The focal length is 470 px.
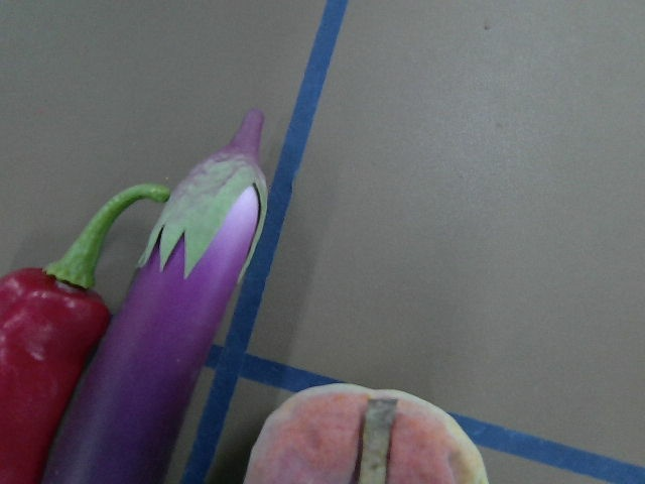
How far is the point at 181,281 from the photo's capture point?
16.7 centimetres

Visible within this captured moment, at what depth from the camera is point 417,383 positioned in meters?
0.20

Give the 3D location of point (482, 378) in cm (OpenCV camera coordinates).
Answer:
(7.0, 6.0, 20.3)

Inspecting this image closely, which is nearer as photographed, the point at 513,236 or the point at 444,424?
the point at 444,424

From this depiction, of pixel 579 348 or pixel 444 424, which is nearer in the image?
pixel 444 424

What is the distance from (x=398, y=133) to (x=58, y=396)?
0.18 m

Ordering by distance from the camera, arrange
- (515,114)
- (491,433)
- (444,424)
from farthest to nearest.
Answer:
1. (515,114)
2. (491,433)
3. (444,424)

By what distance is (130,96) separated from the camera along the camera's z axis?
21.3 centimetres

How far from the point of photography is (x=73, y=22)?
21.7 cm

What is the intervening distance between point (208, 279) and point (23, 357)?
2.70 inches

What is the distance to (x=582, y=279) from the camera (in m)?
0.21

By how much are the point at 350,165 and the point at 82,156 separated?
0.12 m

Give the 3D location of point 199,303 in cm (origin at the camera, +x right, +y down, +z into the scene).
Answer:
(-4.5, 2.3, 16.9)

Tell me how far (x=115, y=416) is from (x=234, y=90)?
14.6 centimetres

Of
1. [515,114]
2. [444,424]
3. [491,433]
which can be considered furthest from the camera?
[515,114]

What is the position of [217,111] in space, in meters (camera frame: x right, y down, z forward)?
(-0.049, -0.059, 0.214)

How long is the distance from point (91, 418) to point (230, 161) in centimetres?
10.4

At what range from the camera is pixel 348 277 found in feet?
0.68

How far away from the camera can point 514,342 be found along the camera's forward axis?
0.676 ft

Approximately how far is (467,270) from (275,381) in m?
0.10

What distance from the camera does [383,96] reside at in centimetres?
22.0

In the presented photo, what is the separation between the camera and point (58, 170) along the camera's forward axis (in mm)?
206
